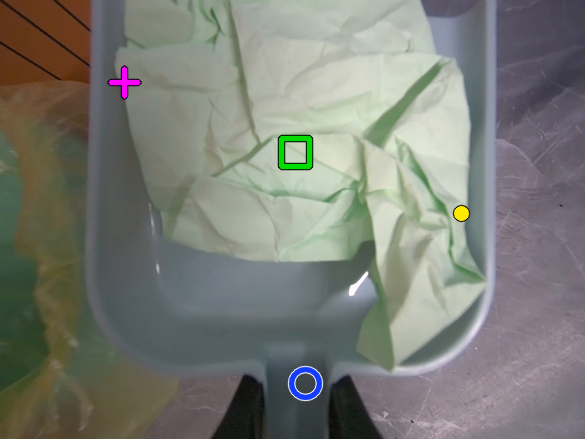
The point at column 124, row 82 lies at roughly 7.8 centimetres from the camera.
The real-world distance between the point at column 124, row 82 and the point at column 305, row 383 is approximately 10.1 centimetres.
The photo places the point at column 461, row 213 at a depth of 7.8 centimetres.
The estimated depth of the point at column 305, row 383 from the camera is 7.0 centimetres.
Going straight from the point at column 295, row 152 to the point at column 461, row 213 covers 5.6 centimetres.
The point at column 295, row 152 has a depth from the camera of 7.8 centimetres.
